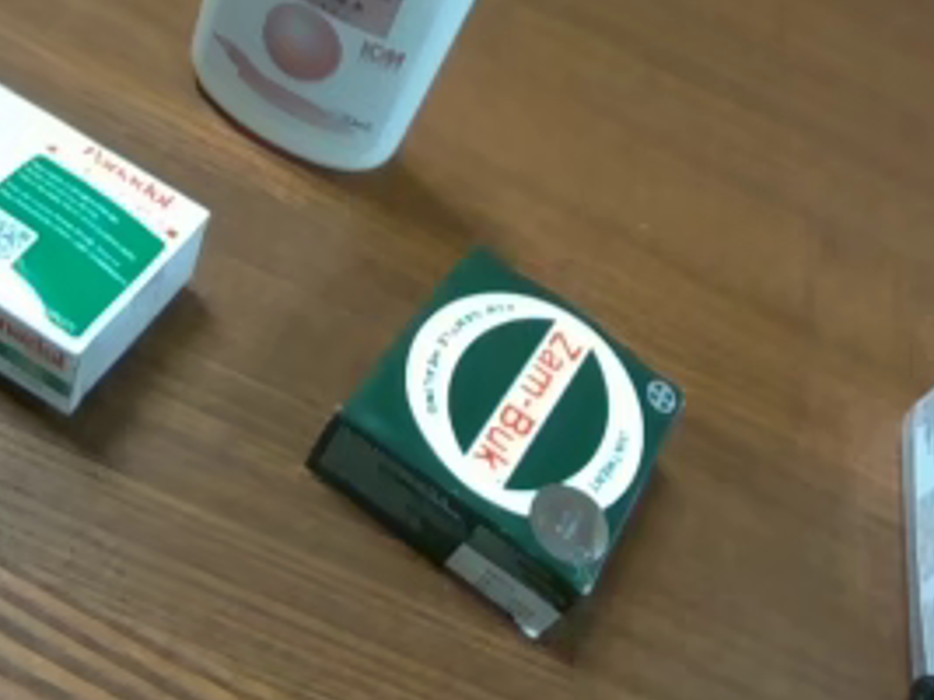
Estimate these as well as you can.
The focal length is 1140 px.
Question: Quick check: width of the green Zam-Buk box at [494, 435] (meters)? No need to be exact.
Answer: 0.06 meters

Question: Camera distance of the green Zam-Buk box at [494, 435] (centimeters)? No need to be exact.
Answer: 24 centimeters

